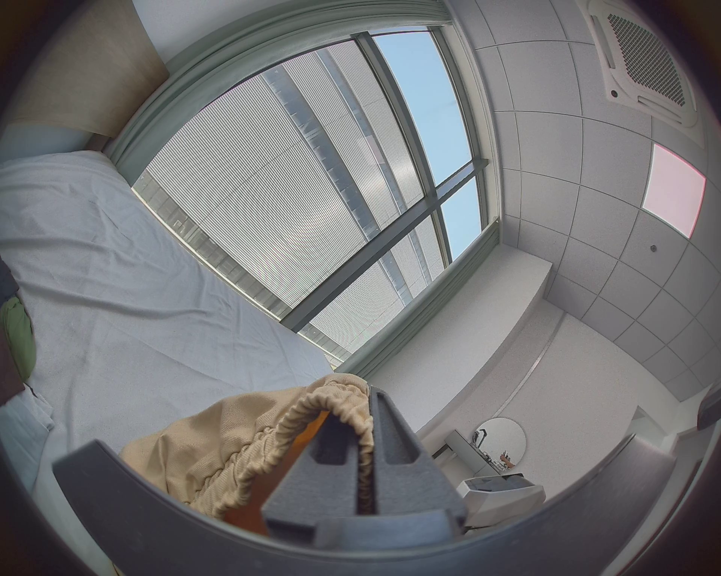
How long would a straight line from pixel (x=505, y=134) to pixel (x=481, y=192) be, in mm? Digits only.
743
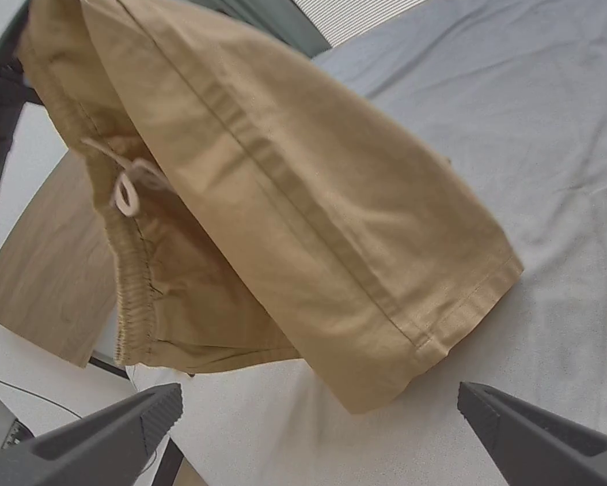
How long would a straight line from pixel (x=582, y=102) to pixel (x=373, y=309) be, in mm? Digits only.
381
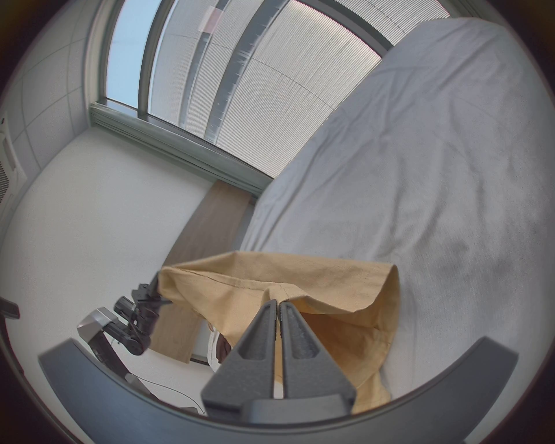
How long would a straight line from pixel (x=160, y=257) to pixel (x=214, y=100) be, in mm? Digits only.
1288
